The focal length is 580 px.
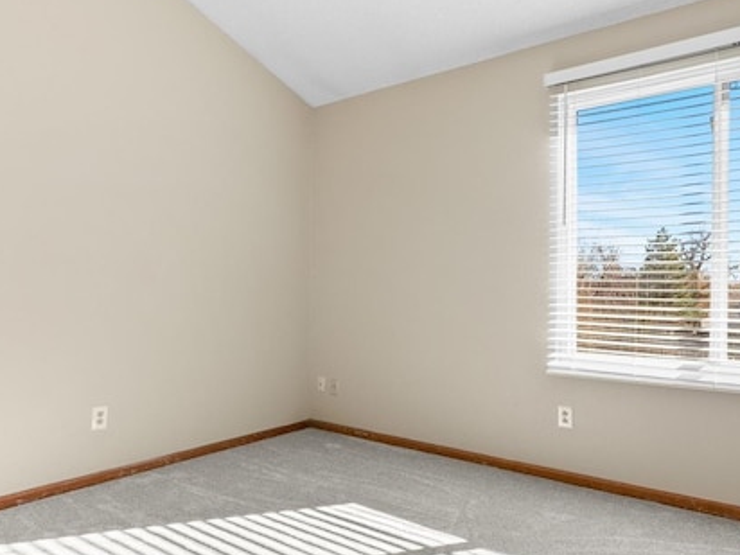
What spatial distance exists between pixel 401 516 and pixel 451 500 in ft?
1.03

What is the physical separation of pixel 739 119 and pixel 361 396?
2720 millimetres

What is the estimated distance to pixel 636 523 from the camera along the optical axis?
2485mm

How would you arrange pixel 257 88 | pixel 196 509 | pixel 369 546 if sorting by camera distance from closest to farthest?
pixel 369 546, pixel 196 509, pixel 257 88

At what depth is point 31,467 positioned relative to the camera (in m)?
2.82

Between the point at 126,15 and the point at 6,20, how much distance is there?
64cm

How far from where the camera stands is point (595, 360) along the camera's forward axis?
302 cm

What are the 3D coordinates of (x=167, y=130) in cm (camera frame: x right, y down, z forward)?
(-116, -84, 344)

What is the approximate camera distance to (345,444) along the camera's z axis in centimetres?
382

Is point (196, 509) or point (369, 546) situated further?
point (196, 509)

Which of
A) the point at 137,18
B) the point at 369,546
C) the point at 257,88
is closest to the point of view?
the point at 369,546

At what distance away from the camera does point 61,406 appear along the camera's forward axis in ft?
9.71

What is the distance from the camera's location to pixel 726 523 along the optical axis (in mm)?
2479

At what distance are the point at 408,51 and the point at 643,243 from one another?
5.76ft

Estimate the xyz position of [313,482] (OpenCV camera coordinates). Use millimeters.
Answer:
(-301, 1102, 3095)

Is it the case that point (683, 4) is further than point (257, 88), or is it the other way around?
point (257, 88)

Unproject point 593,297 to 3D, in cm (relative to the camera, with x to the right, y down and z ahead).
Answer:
(119, 11, 305)

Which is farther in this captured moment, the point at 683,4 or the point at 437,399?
the point at 437,399

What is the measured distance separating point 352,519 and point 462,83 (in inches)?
100.0

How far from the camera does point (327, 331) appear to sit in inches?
167

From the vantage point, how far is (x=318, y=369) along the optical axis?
4.29 meters

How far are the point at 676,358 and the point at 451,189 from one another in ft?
5.18

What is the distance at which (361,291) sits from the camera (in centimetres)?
404
